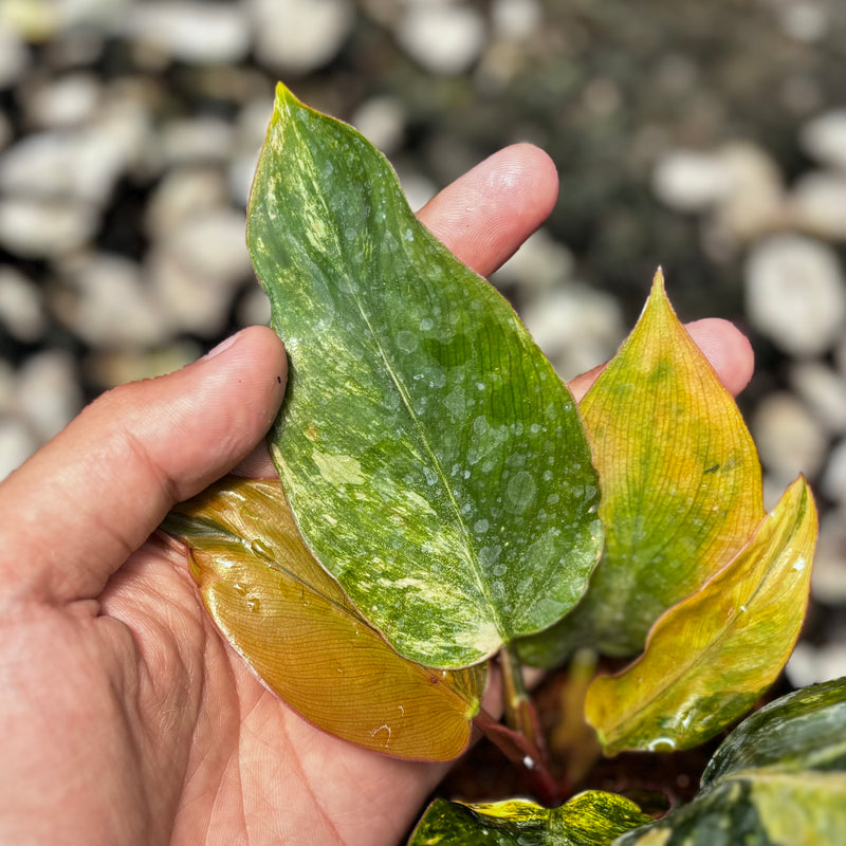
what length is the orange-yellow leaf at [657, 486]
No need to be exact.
Roughly 7 cm.
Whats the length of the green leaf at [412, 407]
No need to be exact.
About 11 cm.
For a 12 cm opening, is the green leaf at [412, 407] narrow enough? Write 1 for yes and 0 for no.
1
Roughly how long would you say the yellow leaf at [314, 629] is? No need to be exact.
It's 7 cm long.
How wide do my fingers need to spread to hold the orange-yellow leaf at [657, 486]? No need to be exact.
About 3 cm.
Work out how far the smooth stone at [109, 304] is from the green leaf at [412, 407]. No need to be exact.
Estimated: 19 cm.
